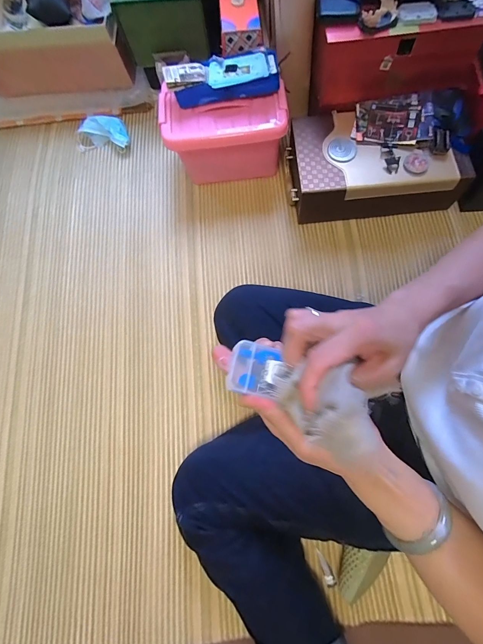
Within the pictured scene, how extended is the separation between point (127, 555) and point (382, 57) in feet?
3.397

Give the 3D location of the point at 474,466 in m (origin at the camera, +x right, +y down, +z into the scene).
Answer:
(0.188, 0.114, 0.236)

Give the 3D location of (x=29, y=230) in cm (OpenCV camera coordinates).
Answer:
(-48.3, -21.8, 73.9)

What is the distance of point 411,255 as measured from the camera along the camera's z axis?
63.9 cm

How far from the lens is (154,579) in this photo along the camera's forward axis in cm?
59.6

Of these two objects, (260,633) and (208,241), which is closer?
(260,633)

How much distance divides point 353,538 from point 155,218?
2.427ft

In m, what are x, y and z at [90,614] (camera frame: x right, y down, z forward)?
(-0.254, 0.499, 0.587)

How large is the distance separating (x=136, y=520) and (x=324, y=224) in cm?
71.9

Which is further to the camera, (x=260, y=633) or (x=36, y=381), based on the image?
(x=36, y=381)

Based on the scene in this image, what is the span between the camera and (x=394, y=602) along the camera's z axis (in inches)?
21.32

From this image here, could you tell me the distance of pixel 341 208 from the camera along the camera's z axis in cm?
62.9

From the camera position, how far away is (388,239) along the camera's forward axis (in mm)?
653

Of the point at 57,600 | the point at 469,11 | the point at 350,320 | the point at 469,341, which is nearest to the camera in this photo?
the point at 350,320

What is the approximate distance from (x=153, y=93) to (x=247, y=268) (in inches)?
22.40

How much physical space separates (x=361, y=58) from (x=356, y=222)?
304 millimetres

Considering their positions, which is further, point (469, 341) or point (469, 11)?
point (469, 11)

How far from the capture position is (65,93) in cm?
81.2

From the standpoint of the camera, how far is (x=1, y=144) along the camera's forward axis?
0.802m

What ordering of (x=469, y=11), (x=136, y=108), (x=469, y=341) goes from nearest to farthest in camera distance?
(x=469, y=341) → (x=469, y=11) → (x=136, y=108)

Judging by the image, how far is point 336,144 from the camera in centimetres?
58.5

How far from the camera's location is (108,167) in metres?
0.774

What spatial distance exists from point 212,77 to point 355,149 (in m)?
0.321
